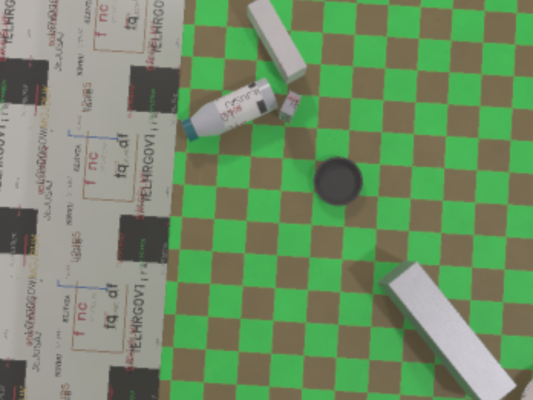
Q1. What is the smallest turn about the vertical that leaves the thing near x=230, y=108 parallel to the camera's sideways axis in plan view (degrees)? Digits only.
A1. 25

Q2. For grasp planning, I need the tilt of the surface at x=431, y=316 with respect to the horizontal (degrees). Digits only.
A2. 0

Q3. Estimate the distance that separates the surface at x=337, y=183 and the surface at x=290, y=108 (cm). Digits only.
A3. 12.5

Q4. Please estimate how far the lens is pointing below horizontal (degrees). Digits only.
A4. 86

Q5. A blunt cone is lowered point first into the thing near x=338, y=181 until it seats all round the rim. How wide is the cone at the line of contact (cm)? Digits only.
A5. 5.9

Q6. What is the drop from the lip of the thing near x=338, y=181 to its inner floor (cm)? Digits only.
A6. 1.0

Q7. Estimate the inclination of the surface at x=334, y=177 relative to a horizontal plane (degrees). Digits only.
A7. 0

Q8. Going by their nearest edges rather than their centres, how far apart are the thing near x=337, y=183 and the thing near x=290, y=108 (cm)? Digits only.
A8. 6.8

